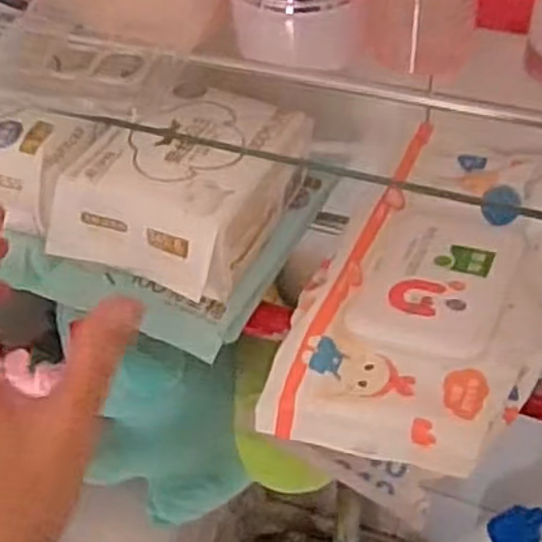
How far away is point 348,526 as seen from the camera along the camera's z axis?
584 millimetres

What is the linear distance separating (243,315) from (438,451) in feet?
0.400

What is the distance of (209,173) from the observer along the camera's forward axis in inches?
15.24

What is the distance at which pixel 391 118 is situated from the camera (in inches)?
19.07

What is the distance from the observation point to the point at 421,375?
1.167ft

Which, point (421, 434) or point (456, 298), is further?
point (456, 298)

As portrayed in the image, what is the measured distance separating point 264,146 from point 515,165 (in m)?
0.132

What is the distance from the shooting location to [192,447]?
1.809ft

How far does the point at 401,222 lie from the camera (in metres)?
0.425

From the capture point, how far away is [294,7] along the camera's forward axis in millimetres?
363

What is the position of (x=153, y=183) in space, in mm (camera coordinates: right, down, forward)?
(-54, -40, 384)

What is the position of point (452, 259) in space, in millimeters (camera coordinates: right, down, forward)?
(87, -6, 396)

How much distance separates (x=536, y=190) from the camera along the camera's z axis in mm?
410

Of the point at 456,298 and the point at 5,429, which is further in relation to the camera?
the point at 456,298

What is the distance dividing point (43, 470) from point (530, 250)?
0.805 ft

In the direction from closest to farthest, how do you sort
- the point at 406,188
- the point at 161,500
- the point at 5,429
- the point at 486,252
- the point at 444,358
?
the point at 5,429 < the point at 444,358 < the point at 486,252 < the point at 406,188 < the point at 161,500

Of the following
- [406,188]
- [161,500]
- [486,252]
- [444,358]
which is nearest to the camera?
[444,358]

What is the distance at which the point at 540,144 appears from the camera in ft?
1.422

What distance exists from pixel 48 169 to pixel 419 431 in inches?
8.22

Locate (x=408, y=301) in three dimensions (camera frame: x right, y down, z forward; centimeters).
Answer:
(6.2, 1.4, 37.7)

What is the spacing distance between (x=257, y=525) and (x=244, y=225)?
49.7 centimetres

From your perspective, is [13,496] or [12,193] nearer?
[13,496]

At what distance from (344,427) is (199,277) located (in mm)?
92
